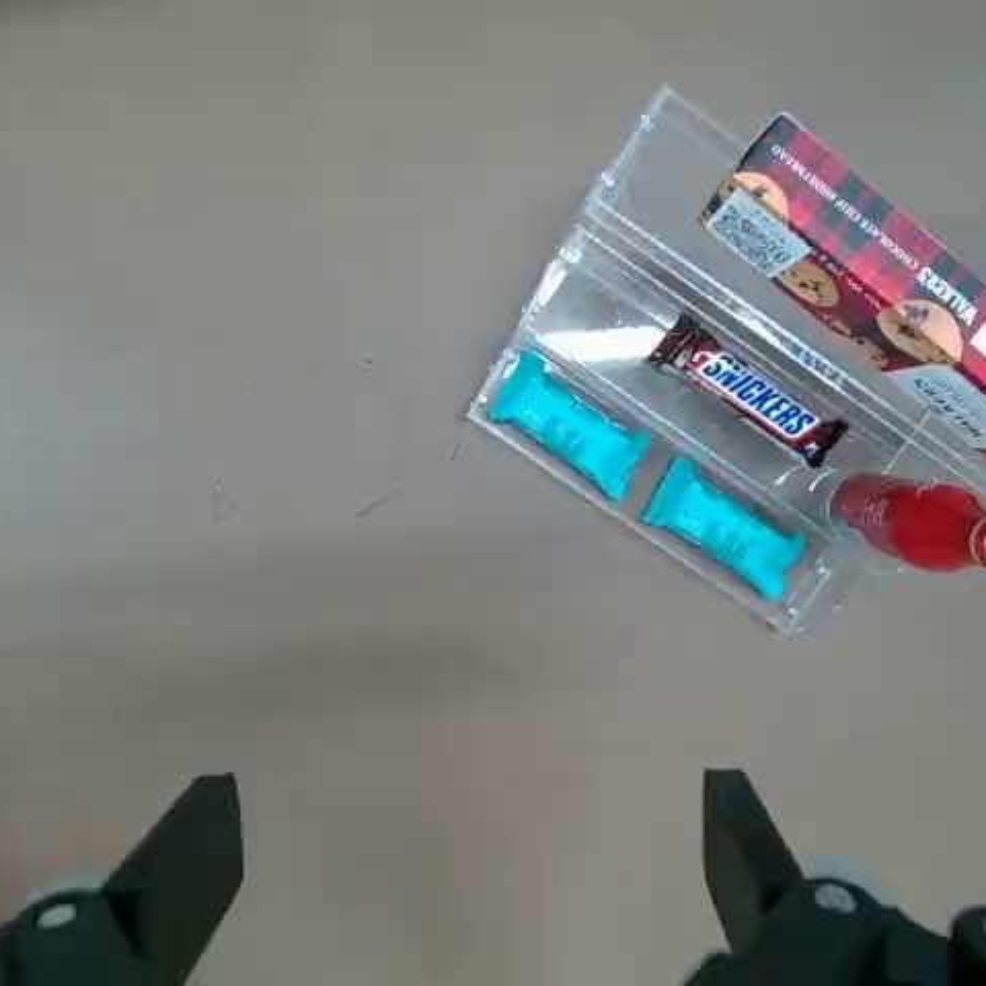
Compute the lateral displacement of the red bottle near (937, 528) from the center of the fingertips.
0.235 meters to the right

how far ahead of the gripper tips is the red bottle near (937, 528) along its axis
about 0.282 meters

